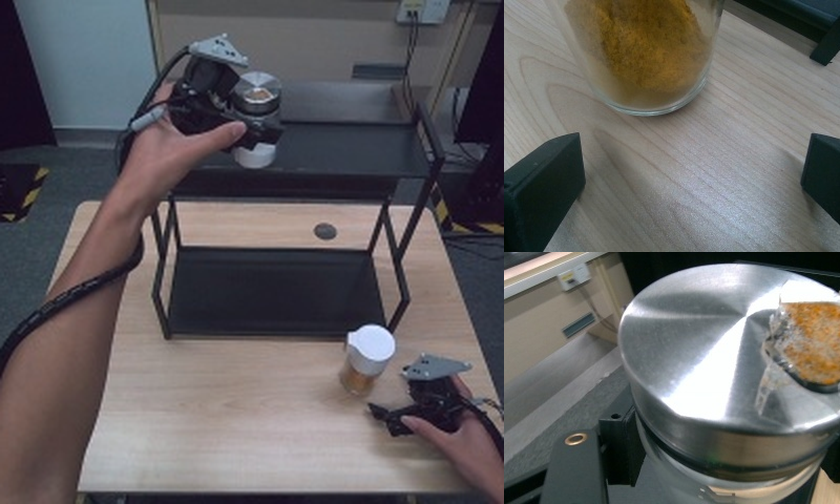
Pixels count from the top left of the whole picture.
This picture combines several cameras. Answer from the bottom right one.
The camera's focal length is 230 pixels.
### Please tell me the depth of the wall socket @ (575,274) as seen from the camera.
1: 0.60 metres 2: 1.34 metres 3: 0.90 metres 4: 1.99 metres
2

